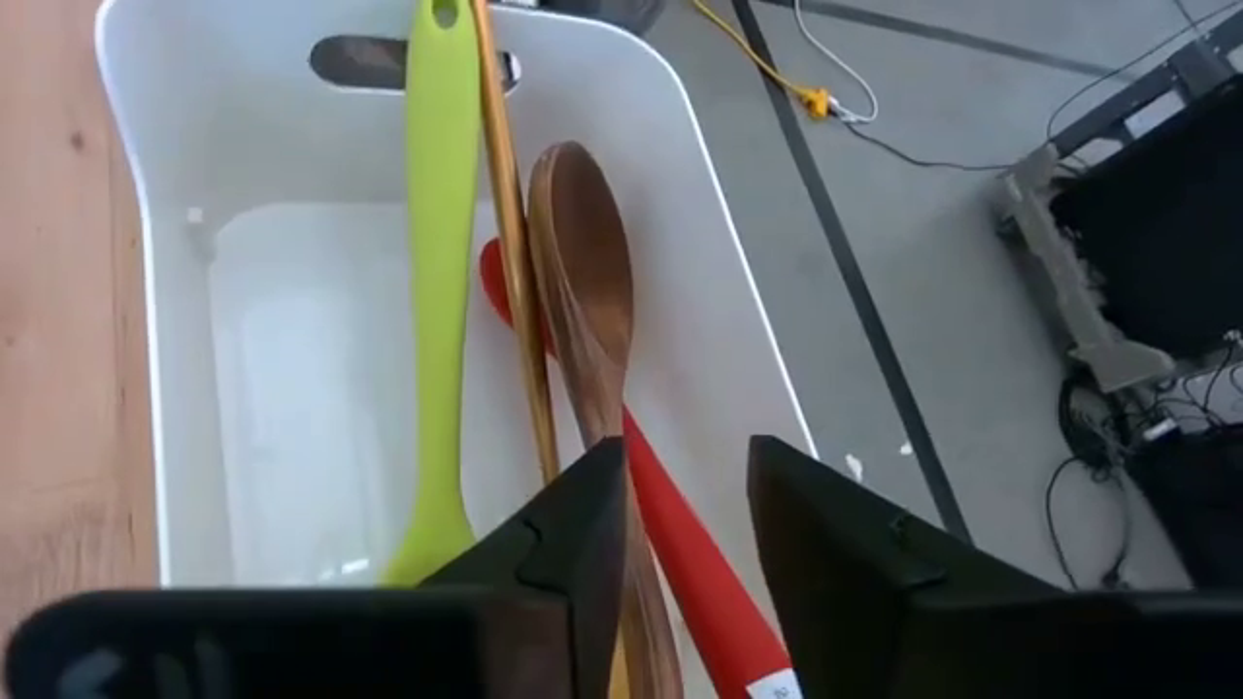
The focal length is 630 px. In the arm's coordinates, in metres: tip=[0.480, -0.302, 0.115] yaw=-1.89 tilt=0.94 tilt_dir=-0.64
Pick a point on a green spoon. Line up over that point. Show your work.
Green spoon: pixel (441, 255)
Where the gripper would land: (531, 564)
Gap right in the image ≈ -0.045 m
Gap up in the image ≈ 0.053 m
Image right, in the arm's axes = (cos(yaw), sin(yaw)) = (cos(-1.89), sin(-1.89)) = (-0.314, -0.949)
Image up, in the arm's axes = (-sin(yaw), cos(yaw)) = (0.949, -0.314)
Move = gap right × image right + gap up × image up = -0.045 × (-0.314, -0.949) + 0.053 × (0.949, -0.314) = (0.064, 0.026) m
Target = tip + move = (0.480, -0.302) + (0.064, 0.026) = (0.544, -0.276) m
Length of the move = √(0.064² + 0.026²) = 0.069 m
Lined up before the move (within 0.02 m)? 0.069 ≥ 0.02, so no
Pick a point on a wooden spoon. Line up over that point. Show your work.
Wooden spoon: pixel (585, 255)
Where the gripper would land: (531, 564)
Gap right in the image ≈ -0.009 m, ignoring height (the point only appears right of the landing spot because of the viewpoint)
Gap up in the image ≈ 0.065 m
Image right, in the arm's axes = (cos(yaw), sin(yaw)) = (cos(-1.89), sin(-1.89)) = (-0.314, -0.949)
Image up, in the arm's axes = (-sin(yaw), cos(yaw)) = (0.949, -0.314)
Move = gap right × image right + gap up × image up = -0.009 × (-0.314, -0.949) + 0.065 × (0.949, -0.314) = (0.065, -0.012) m
Target = tip + move = (0.480, -0.302) + (0.065, -0.012) = (0.545, -0.314) m
Length of the move = √(0.065² + (-0.012)²) = 0.066 m
Lined up before the move (within 0.02 m)? 0.066 ≥ 0.02, so no
